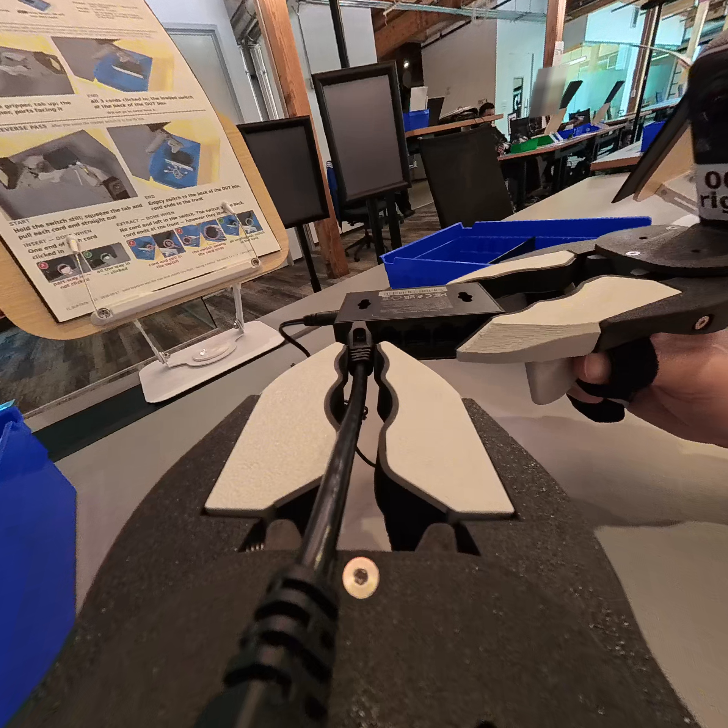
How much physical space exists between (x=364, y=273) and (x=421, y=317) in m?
0.68

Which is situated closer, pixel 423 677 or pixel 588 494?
pixel 423 677

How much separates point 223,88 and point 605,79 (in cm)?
588.3

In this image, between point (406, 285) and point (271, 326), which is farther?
point (271, 326)

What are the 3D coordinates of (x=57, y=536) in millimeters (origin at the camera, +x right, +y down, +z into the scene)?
(-240, 135, 239)

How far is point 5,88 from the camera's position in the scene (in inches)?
12.89

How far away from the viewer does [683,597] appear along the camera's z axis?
0.527 feet

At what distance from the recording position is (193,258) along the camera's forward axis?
41.0 centimetres

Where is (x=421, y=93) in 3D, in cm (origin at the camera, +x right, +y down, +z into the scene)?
(37.5, -177.4, 200.6)

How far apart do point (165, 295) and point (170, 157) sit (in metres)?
0.19

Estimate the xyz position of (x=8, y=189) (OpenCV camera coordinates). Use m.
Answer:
(-0.376, -0.184, 0.323)

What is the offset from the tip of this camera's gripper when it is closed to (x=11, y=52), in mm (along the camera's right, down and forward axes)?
(-388, -335, 192)

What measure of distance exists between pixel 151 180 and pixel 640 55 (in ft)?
25.63

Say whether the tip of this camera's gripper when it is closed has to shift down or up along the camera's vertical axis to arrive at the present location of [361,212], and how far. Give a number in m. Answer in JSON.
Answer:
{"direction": "up", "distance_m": 1.744}

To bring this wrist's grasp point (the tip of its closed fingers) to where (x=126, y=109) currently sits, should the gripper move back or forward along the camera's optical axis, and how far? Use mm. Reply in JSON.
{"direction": "forward", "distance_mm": 234}

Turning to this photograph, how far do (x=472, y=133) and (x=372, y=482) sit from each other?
4.963ft

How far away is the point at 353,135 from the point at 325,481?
1060 mm

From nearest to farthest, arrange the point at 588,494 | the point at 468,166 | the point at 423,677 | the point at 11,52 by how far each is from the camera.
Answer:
the point at 423,677 < the point at 588,494 < the point at 11,52 < the point at 468,166

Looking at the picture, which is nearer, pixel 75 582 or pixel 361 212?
pixel 75 582

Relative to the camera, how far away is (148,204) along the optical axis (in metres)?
0.39

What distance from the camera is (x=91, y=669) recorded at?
4.0 centimetres

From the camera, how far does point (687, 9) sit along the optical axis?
4521 mm

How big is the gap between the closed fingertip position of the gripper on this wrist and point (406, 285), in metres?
0.35

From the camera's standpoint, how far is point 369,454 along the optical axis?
283 millimetres

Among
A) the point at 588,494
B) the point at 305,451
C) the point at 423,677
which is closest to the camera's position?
the point at 423,677

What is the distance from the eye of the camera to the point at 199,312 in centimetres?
332.3

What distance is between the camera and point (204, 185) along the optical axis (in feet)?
1.38
